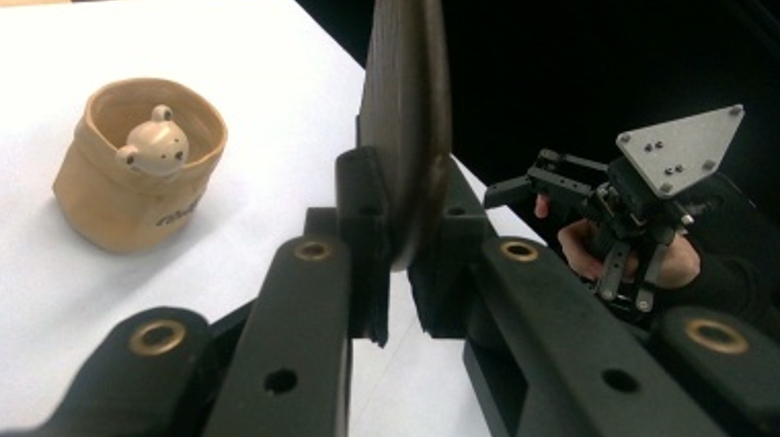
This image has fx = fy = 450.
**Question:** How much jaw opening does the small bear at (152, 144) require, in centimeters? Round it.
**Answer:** The small bear at (152, 144): about 3 cm.

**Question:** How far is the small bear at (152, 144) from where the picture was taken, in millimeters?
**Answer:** The depth is 209 mm.

